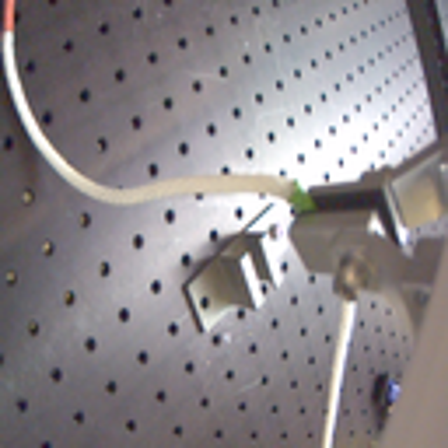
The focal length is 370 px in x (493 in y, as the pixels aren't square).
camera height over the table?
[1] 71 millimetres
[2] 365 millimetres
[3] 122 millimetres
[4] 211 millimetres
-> 4
